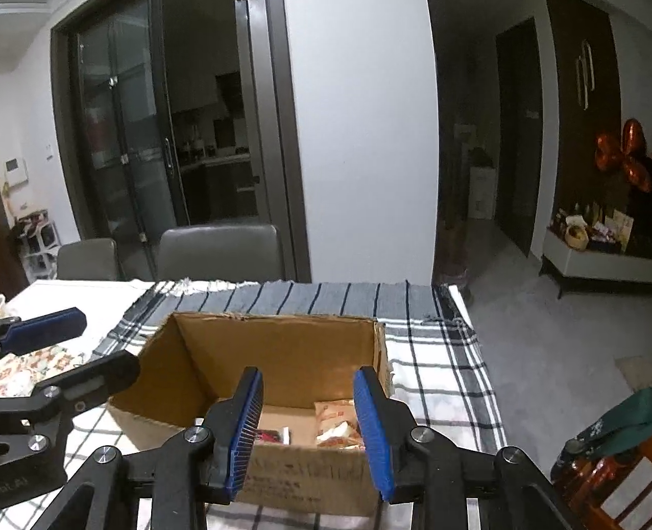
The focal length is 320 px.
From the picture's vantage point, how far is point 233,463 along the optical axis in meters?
0.064

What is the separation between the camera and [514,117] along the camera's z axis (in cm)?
241.0

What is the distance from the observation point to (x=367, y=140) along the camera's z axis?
124.3 centimetres

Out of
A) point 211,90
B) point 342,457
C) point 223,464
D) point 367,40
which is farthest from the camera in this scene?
point 211,90

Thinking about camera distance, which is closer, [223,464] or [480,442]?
[223,464]

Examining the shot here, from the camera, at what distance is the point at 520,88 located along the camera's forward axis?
2.154 m

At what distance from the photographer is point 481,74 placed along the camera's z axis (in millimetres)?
2656

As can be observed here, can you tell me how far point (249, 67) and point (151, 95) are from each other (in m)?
0.553

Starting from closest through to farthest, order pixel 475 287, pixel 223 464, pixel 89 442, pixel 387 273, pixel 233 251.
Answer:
1. pixel 223 464
2. pixel 89 442
3. pixel 233 251
4. pixel 387 273
5. pixel 475 287

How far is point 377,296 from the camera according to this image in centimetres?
61.9

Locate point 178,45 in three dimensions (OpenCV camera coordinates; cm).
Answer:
(-169.7, -270.5, 280.4)

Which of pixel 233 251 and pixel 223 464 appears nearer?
pixel 223 464

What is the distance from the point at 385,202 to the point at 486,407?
1.109m

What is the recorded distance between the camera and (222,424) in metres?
0.076

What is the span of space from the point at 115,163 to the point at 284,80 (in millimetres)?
1161

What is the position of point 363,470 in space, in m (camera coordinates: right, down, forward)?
(0.027, 0.139, 0.181)

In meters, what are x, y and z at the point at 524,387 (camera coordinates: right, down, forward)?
(0.948, 0.551, 1.186)

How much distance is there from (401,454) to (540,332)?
1939 mm

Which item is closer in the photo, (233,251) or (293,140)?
(233,251)

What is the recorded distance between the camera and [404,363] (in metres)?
0.444

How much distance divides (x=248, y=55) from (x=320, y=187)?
837 millimetres

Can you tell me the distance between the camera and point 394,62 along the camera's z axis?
1074 mm

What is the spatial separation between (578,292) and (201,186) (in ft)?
12.791
